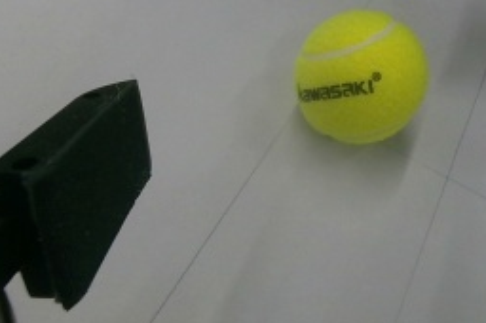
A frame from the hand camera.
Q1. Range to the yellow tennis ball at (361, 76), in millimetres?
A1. 181 millimetres

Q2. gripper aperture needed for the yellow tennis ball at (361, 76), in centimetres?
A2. 6.3 centimetres

